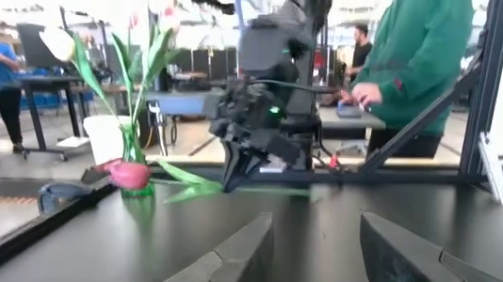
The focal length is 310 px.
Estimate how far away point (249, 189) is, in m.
0.583
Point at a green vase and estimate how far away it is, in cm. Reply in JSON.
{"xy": [134, 155], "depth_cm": 55.0}
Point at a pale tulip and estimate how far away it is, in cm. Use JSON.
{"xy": [56, 39], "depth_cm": 45.3}
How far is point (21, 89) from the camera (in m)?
3.370
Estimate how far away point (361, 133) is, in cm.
101.7
